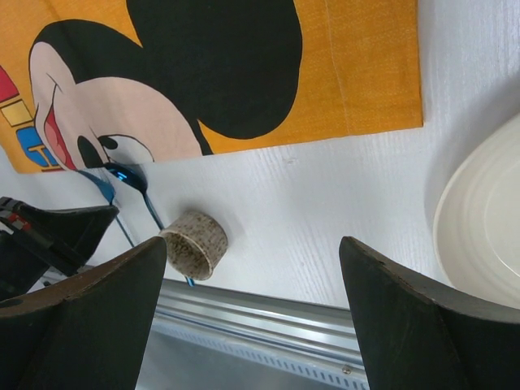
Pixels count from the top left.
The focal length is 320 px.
Q1. On which side should I place a label so it sits over the white plate near (477, 215), left or right?
A1. right

Q2. From the camera's view, which side of the gripper, left or right, is the same side the speckled cup is on?
A2. left

